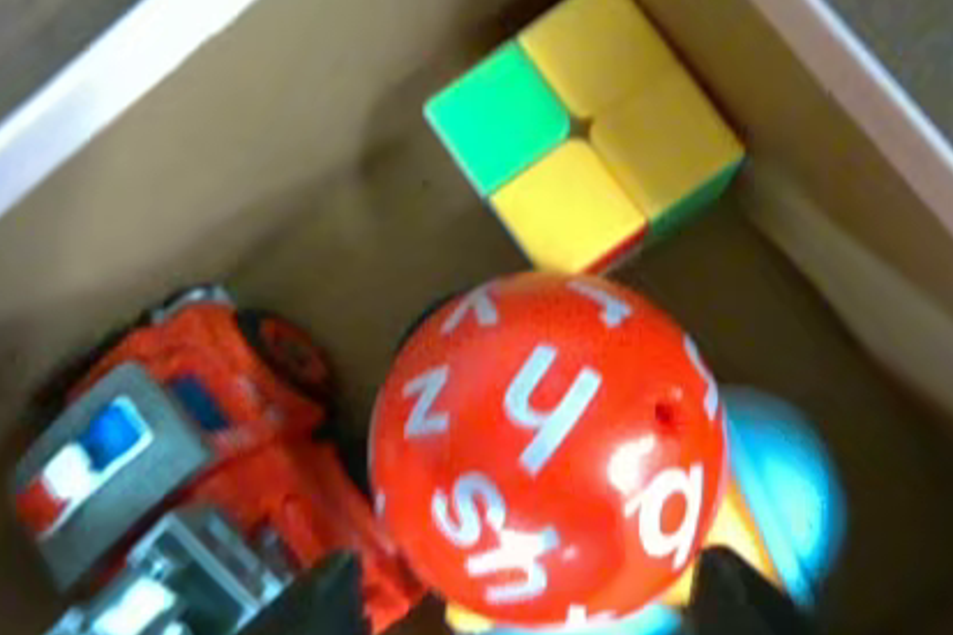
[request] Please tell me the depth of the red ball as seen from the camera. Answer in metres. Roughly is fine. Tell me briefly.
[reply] It's 0.11 m away.
